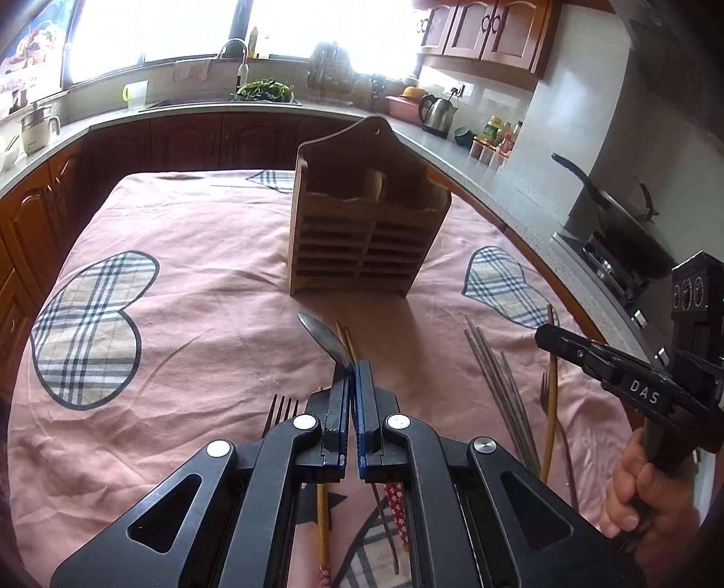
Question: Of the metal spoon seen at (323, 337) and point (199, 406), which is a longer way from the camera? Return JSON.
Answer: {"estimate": "point (199, 406)"}

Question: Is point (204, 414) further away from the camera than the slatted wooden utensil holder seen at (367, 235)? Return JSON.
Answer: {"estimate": false}

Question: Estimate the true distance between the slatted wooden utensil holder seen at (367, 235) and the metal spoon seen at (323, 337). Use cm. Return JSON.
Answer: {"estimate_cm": 15.1}

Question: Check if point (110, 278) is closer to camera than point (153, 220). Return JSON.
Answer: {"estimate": true}

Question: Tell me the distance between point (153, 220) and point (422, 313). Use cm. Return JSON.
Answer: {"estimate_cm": 39.6}

